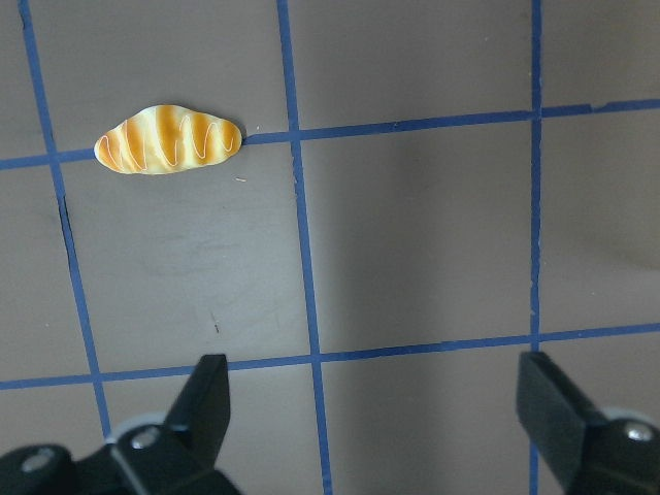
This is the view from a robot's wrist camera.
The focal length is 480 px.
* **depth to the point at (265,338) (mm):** 512
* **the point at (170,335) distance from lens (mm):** 509
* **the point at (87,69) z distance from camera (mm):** 450
